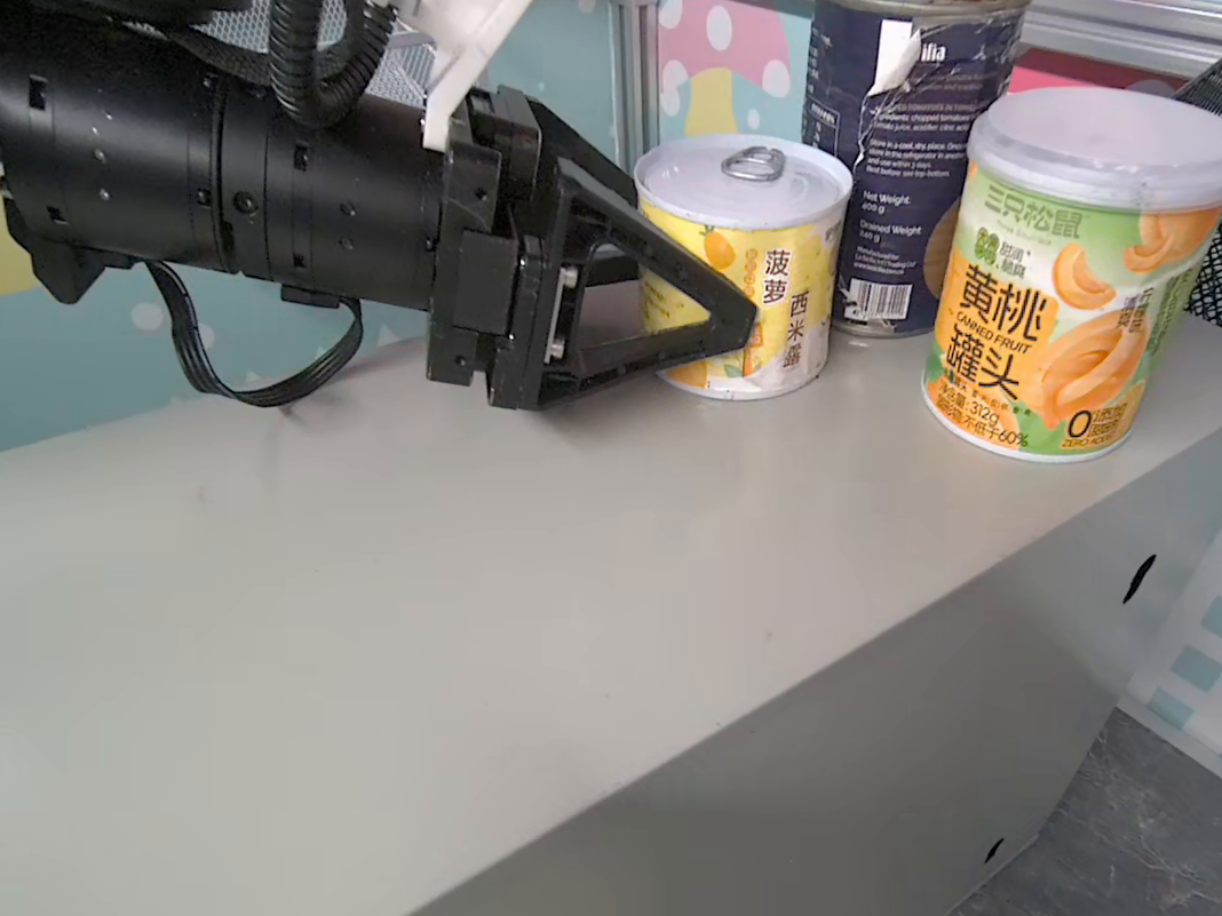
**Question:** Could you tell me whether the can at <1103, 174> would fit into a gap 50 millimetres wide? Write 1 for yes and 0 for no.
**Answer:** 0

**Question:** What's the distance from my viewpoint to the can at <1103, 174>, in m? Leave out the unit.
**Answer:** 0.205

